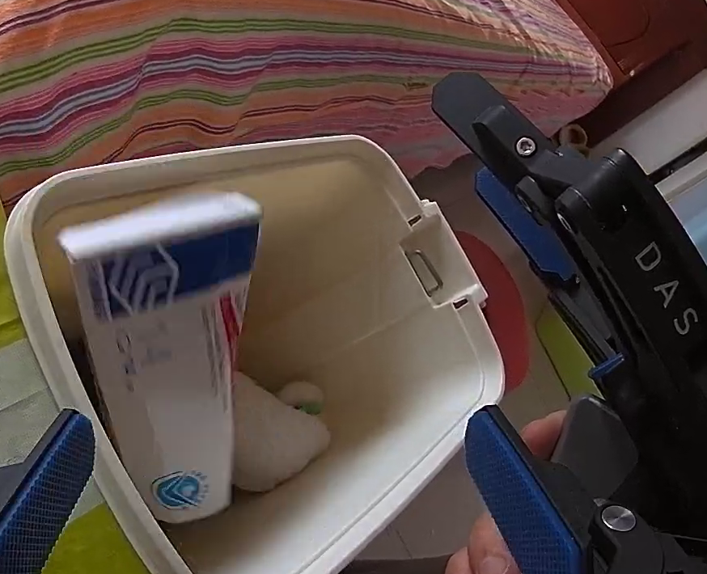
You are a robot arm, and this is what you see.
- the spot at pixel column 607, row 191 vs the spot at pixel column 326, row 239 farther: The spot at pixel column 326, row 239
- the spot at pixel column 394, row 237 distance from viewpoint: 0.300 metres
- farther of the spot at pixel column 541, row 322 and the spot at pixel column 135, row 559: The spot at pixel column 541, row 322
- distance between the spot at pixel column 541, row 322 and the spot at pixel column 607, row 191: 1.301 metres
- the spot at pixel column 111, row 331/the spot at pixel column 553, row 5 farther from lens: The spot at pixel column 553, row 5
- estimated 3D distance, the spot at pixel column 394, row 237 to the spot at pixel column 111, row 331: 0.190 metres
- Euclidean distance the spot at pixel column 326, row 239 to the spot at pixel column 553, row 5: 1.731 metres
